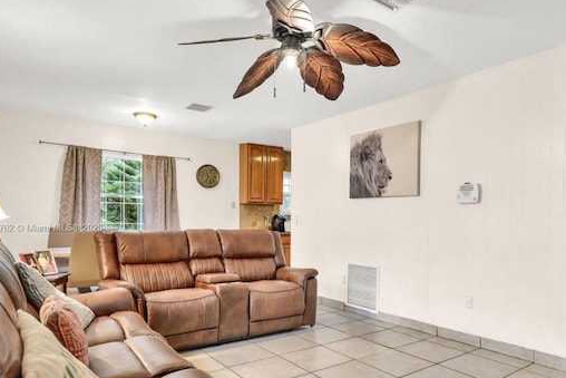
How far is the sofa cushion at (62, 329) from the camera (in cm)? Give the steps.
Edge pixels: (39, 309), (89, 363)
Actual size ≈ 29.4 cm
Size in the image = √((89 − 39)² + (363 − 309)²) = 74 px
Focal length ≈ 400 px
Distance from the camera = focal length × actual size ÷ size in the image = 400 × 29.4 ÷ 74 = 158.9 cm
